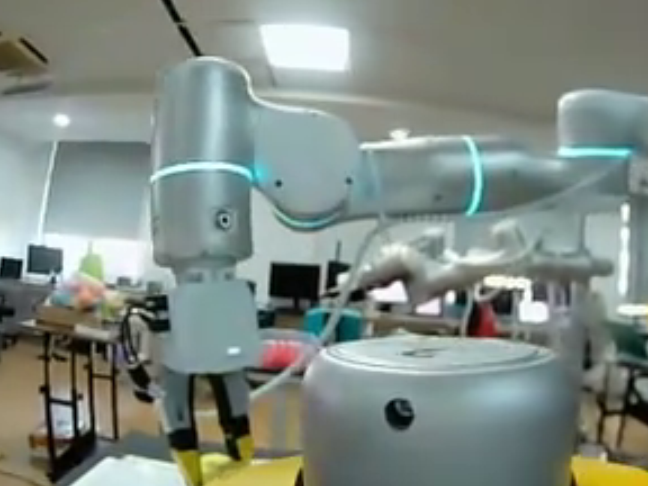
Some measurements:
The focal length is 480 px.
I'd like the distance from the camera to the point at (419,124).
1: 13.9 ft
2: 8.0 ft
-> 1
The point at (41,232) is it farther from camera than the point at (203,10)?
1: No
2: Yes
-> 2
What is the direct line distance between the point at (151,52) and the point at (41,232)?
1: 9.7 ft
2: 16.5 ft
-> 1
